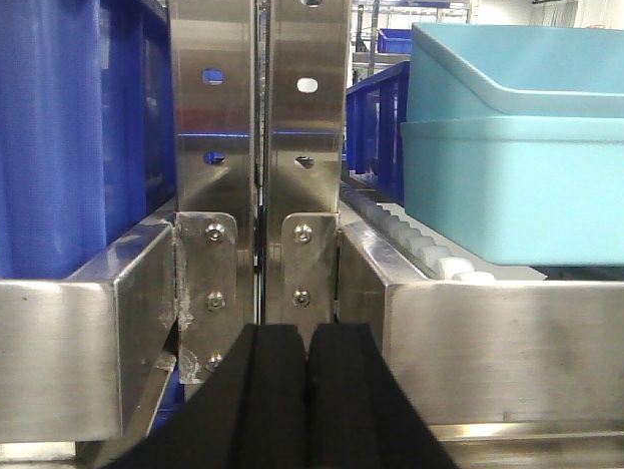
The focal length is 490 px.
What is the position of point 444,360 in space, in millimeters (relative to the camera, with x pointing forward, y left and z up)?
(221, -57, -54)

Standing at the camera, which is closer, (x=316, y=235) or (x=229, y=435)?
(x=229, y=435)

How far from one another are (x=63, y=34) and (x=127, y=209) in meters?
0.13

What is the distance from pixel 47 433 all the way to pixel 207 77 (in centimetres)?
19.0

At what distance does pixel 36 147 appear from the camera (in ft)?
0.71

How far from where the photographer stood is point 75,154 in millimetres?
243

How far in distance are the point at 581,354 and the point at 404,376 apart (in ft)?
0.27

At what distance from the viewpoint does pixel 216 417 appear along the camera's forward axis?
0.261 ft

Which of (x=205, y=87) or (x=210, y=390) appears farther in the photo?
(x=205, y=87)

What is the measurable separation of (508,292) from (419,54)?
0.32 m

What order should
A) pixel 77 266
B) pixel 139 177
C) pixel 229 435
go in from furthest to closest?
pixel 139 177
pixel 77 266
pixel 229 435

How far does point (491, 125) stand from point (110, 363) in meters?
0.27

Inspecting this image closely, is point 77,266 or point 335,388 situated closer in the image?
point 335,388

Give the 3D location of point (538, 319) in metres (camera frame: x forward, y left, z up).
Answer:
(0.225, -0.099, -0.037)

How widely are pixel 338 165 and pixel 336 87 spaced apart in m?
0.05

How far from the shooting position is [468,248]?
35.0 centimetres

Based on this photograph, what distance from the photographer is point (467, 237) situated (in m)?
0.36

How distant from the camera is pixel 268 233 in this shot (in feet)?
1.04

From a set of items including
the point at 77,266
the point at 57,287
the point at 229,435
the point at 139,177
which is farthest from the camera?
the point at 139,177

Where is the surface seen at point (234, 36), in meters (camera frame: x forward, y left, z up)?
(0.261, 0.041, 0.105)

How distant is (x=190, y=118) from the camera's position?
0.934ft

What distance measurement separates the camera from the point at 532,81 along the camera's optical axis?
1.802 ft

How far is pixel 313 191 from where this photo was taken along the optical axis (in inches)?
12.61
